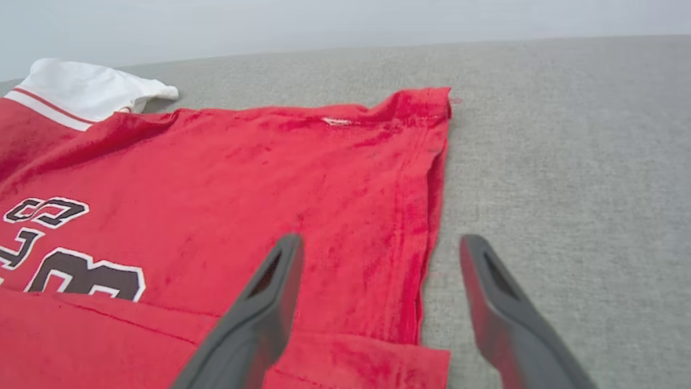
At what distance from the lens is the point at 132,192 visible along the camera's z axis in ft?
0.880

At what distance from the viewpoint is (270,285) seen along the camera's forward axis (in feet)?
0.290

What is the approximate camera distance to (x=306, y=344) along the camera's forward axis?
16.4 cm

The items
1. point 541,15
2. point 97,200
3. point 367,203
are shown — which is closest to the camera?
point 367,203

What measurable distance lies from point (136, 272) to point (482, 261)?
0.633 feet

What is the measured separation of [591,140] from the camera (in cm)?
22.5

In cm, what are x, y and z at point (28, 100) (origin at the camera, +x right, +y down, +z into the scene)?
(-25.4, -7.5, 33.2)

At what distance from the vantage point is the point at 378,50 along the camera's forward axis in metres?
0.385

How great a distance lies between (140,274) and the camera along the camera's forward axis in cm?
21.4

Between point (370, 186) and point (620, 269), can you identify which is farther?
point (370, 186)

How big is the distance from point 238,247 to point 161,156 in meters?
0.124

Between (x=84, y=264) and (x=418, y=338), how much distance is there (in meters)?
0.192

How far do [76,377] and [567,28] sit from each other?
0.597m

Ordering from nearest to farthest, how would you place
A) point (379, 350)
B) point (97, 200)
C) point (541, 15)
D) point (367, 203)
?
1. point (379, 350)
2. point (367, 203)
3. point (97, 200)
4. point (541, 15)

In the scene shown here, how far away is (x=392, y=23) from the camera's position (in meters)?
0.557

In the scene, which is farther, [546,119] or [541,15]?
[541,15]

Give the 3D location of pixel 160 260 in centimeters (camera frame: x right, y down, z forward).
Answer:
(-10.0, 3.6, 21.8)

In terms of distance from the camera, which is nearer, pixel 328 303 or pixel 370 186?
pixel 328 303

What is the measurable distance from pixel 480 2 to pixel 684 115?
34.4 cm

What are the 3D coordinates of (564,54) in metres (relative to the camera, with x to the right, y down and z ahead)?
(0.180, -0.116, 0.316)

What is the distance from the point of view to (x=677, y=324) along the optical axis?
0.143m

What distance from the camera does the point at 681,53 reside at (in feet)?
0.942

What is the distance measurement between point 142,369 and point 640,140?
289mm
